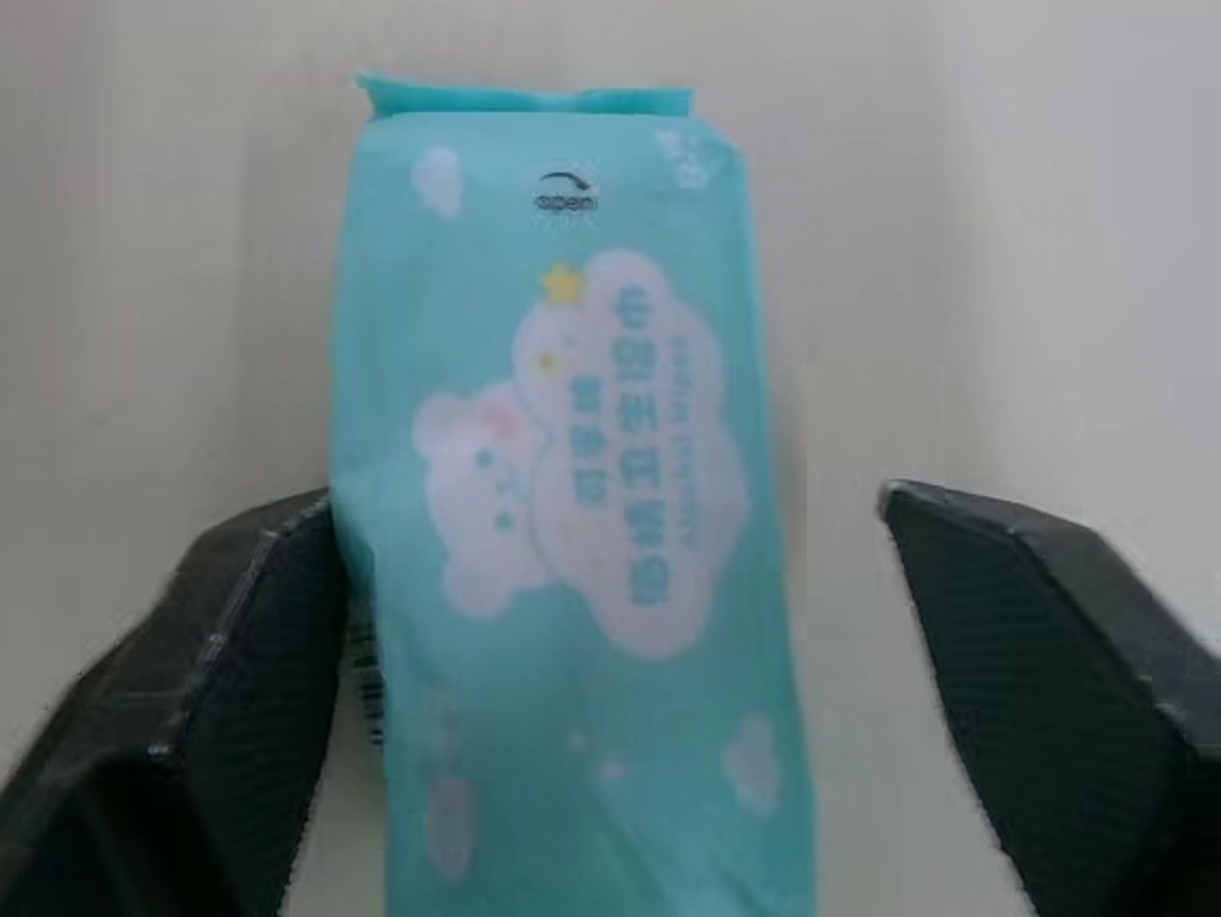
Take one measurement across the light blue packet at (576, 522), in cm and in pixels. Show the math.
Physical span ≈ 4.7 cm
Endpoints: (345, 547), (776, 501)
Apparent span = √((776 − 345)² + (547 − 501)²) = 433 px
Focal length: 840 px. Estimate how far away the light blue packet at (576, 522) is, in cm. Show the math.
Distance = focal length × physical span ÷ apparent span = 840 × 4.7 ÷ 433 = 9.1 cm
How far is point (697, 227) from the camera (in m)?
0.097
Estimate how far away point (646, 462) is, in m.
0.088
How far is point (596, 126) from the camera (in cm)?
9.9
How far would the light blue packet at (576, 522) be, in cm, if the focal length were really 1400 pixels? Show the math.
Distance = focal length × physical span ÷ apparent span = 1400 × 4.7 ÷ 433 = 15.2 cm
